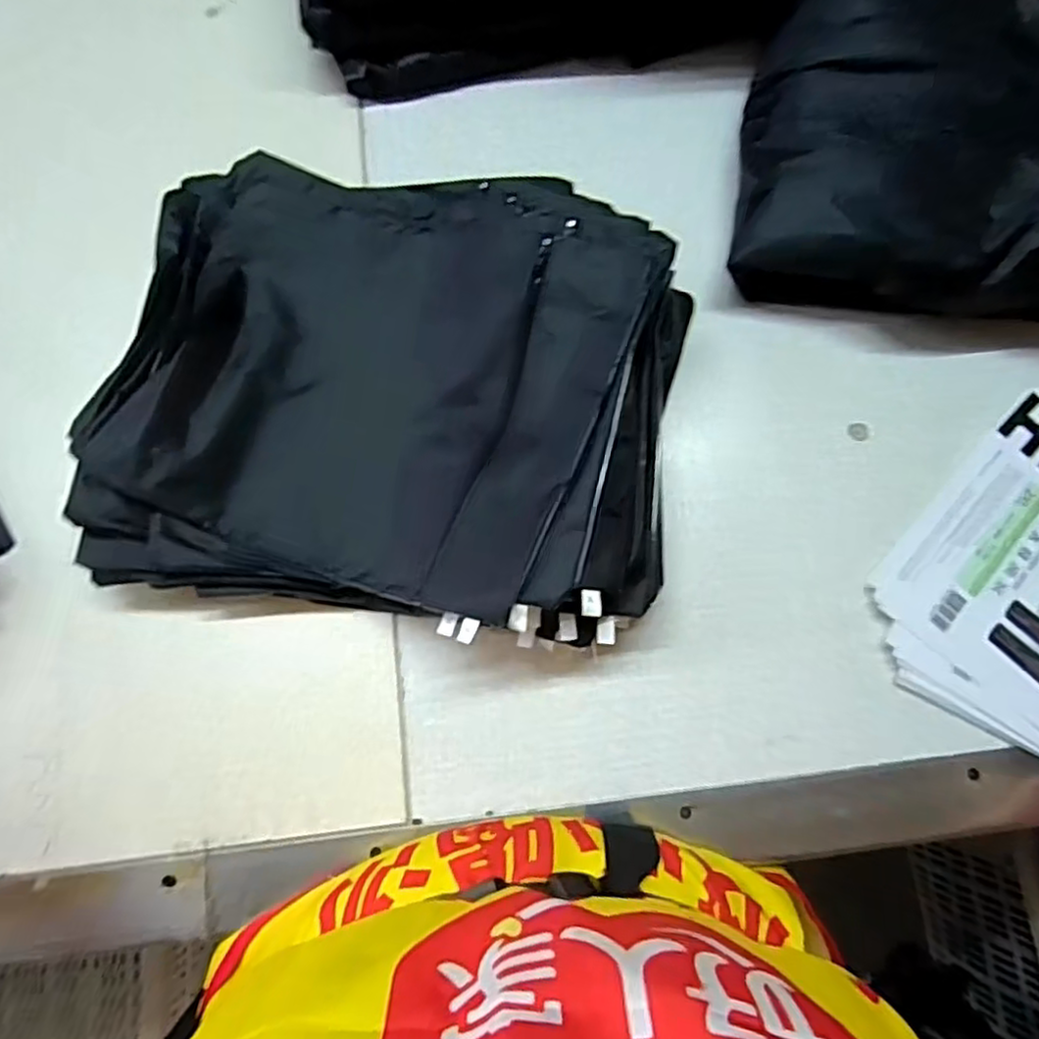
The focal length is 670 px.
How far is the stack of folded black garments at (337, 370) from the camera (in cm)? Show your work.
Edge pixels: (75, 417), (663, 414)
Actual size ≈ 41.2 cm
Apparent size = sqrt((663 - 75)^2 + (417 - 414)^2) = 588 px
Depth = focal length * actual size / apparent size = 670 * 41.2 / 588 = 46.9 cm
